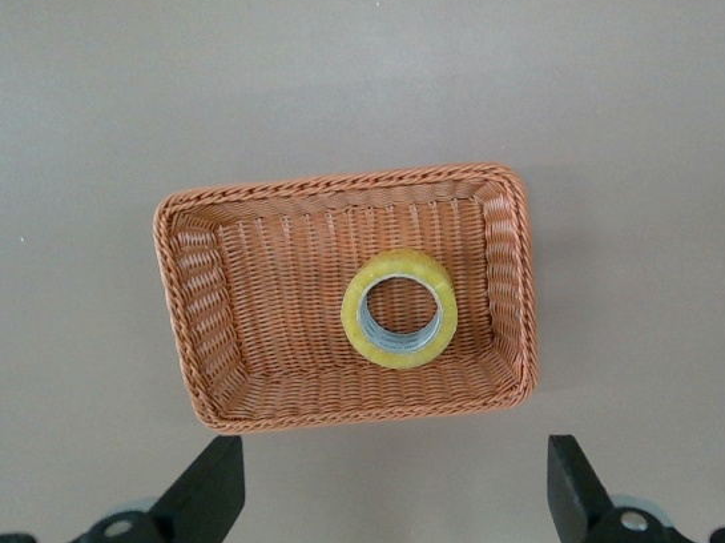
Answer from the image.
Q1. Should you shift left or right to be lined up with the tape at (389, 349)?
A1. left

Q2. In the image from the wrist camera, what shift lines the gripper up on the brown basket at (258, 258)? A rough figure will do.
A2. left by 7 inches / up by 1 inch

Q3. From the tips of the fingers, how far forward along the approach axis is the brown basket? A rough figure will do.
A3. about 15 inches

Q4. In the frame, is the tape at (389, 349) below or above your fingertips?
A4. above

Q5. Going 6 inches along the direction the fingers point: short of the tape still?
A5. yes

